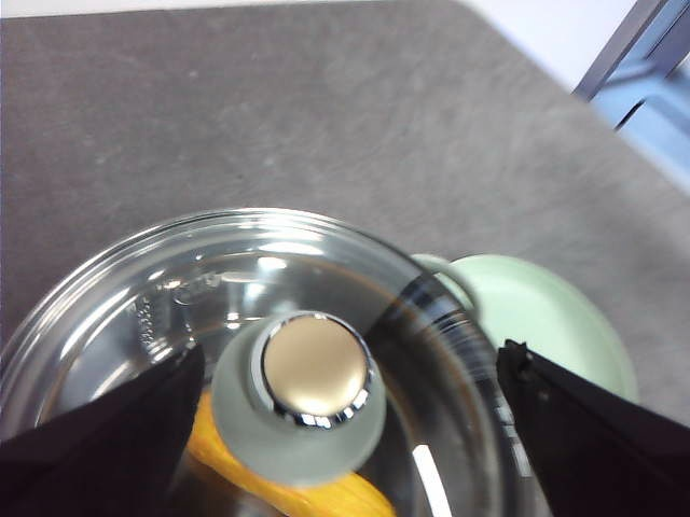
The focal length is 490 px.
From where the camera is, is point x=170, y=65 the more distant one compared to point x=234, y=354? Return a boolean.
True
What is the distance between the camera and point x=215, y=223?
Looking through the camera, point x=215, y=223 is about 27.8 centimetres away.
Note to self: check how much farther point x=47, y=260 is from the camera than point x=57, y=375.
Point x=47, y=260 sits deeper in the scene than point x=57, y=375, by 16.2 centimetres.
Camera-to-point x=381, y=23 range?
Measured from the camera, point x=381, y=23 is 77.9 centimetres away.
How far off is point x=475, y=67 from whoever took this picture?
The distance from the camera to point x=475, y=67 is 78.0 centimetres.
